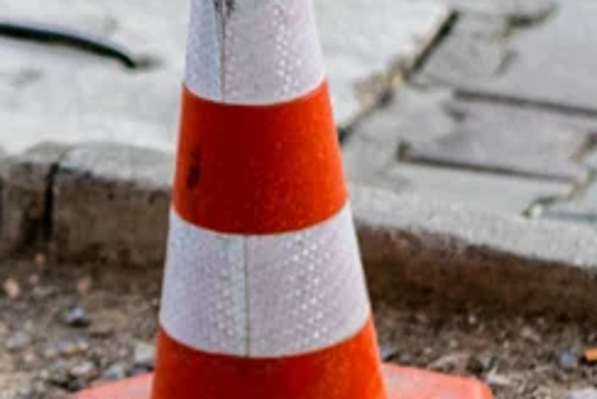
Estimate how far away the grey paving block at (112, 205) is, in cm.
338.1
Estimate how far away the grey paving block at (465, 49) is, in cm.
422.3
